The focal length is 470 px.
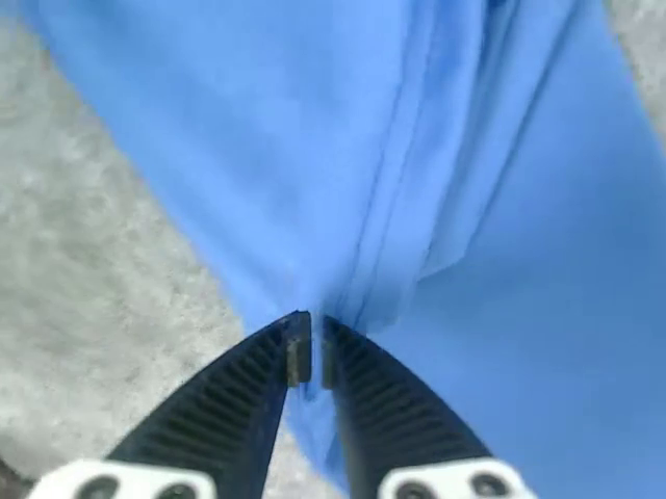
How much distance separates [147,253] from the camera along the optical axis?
0.505 ft

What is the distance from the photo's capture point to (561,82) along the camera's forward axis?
0.111 meters

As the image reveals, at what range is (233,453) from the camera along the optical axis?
0.270 feet

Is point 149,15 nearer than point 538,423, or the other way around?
point 149,15

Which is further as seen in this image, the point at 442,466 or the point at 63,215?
the point at 63,215

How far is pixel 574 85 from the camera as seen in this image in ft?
0.365

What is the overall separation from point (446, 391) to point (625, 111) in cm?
10.3

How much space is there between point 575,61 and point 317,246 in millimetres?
79

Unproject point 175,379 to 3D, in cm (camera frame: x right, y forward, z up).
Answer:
(-6.7, 18.7, -5.2)

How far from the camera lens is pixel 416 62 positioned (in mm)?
108

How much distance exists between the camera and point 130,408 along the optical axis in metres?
0.199

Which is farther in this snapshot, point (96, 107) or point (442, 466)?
point (96, 107)

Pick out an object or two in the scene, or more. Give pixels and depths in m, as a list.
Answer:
- blue shirt (500, 208): 0.128 m

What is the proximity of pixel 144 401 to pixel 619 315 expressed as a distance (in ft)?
0.596

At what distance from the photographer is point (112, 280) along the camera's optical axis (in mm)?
161

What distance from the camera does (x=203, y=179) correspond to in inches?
5.10

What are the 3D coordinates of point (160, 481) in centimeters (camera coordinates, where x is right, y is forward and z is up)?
(-2.7, 7.0, -3.5)
